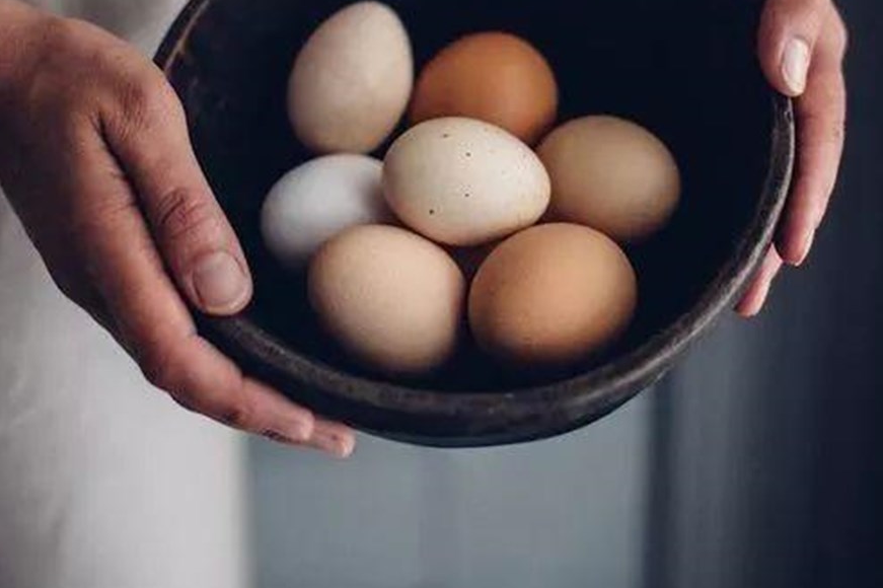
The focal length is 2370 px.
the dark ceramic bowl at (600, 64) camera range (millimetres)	850
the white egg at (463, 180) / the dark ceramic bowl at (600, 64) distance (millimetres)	92
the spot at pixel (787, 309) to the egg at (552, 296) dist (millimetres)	383
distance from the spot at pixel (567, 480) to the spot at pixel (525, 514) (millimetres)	28
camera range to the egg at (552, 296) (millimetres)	744
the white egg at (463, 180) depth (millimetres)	784
